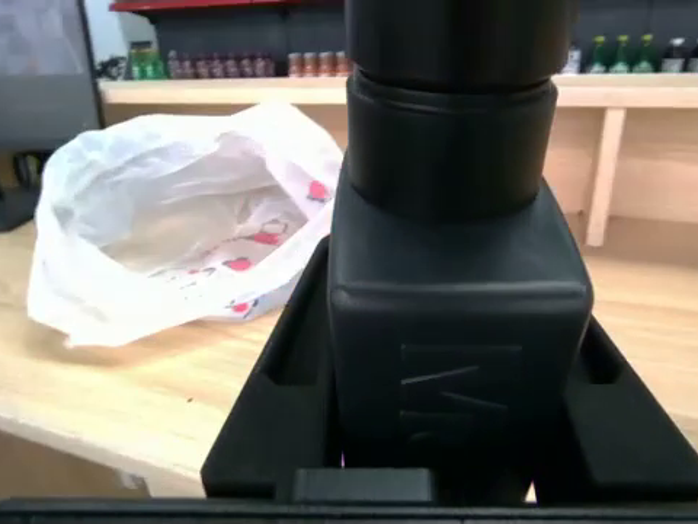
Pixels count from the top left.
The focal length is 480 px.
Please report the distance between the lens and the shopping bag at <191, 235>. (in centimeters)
I'd say 65.2 cm.

